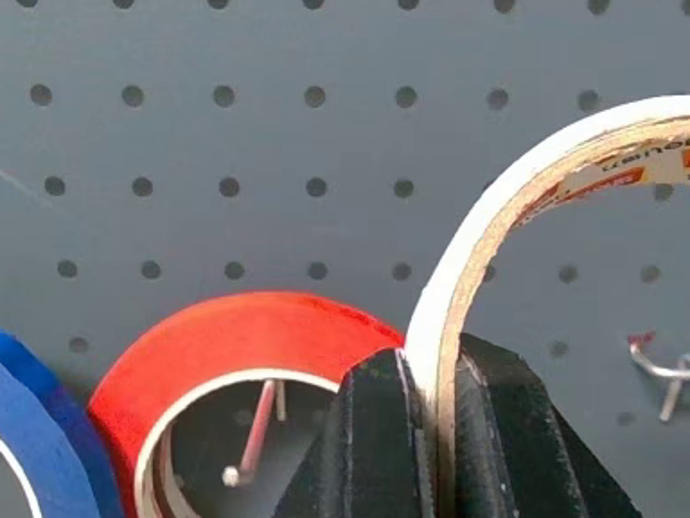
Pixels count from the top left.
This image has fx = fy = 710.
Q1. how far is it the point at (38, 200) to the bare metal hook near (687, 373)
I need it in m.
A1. 0.187 m

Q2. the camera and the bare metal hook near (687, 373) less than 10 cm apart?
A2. No

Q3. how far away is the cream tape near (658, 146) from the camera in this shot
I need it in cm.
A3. 9.5 cm

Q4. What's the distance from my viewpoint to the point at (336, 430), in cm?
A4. 7.4 cm

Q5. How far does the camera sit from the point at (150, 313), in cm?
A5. 20.3 cm

